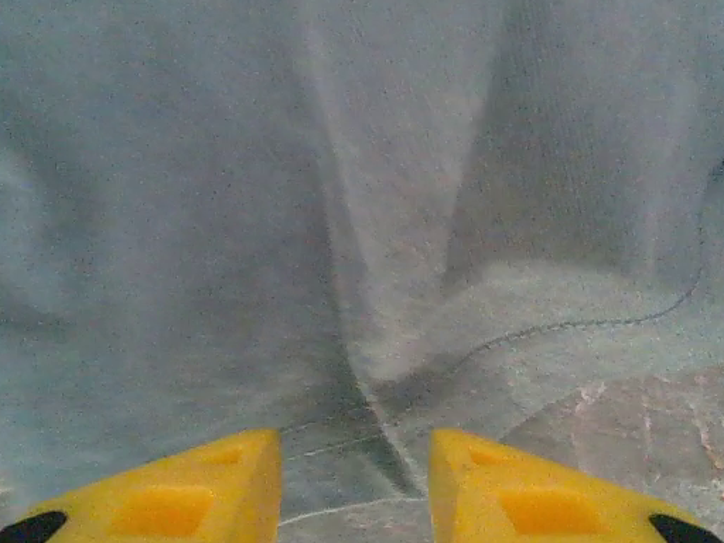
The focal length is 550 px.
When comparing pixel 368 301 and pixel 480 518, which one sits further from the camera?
pixel 368 301

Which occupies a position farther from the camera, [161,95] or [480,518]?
[161,95]

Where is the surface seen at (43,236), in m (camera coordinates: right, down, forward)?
(-0.069, -0.008, 0.118)

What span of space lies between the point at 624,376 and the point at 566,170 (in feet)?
0.144

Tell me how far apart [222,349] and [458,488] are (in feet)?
0.210

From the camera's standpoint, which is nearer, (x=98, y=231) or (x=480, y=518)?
(x=480, y=518)

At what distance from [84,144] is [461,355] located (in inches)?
3.56

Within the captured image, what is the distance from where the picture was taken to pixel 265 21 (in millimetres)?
107

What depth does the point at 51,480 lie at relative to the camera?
0.128 metres

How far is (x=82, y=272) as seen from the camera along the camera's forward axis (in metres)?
0.118

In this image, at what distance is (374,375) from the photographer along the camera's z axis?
11.8 cm

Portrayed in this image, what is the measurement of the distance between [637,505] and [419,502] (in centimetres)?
6.2

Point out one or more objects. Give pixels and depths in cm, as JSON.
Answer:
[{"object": "grey table", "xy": [689, 478], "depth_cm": 11.7}]

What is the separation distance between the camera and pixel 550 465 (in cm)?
7.8

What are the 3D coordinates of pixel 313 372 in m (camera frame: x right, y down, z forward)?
(-0.010, 0.021, 0.119)

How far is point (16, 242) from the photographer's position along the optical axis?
118 millimetres

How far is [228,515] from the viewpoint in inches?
2.57

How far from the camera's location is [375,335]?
116 mm
